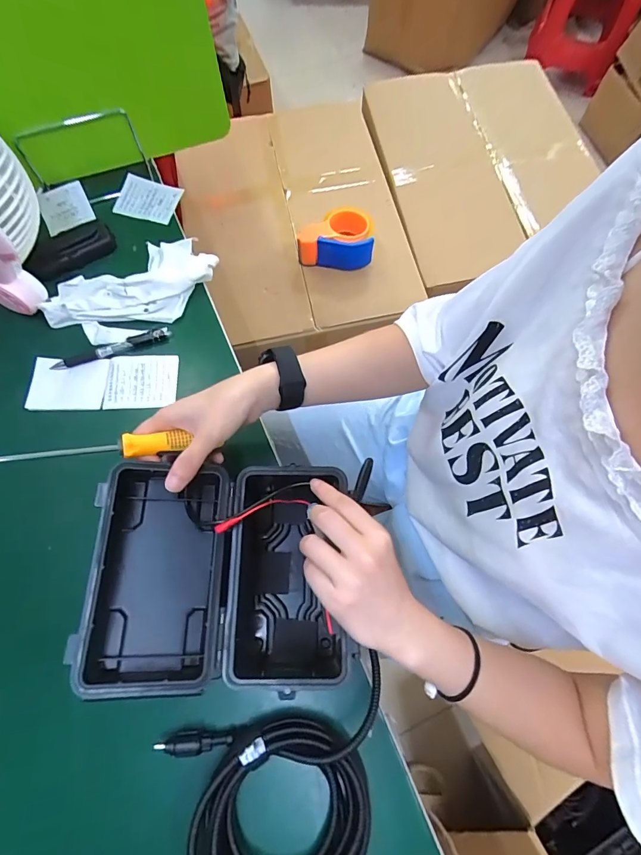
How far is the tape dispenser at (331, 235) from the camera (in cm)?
76.8
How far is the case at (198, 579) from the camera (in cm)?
36.2
